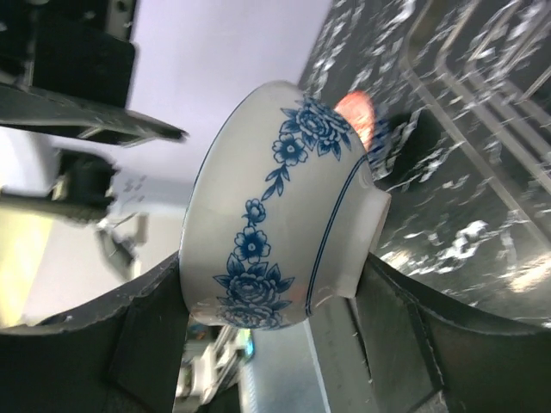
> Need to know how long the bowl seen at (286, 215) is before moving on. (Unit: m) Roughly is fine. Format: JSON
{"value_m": 0.09}
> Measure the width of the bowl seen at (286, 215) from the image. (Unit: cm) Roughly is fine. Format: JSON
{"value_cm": 6}
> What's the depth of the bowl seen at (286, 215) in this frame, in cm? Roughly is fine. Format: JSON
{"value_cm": 11}
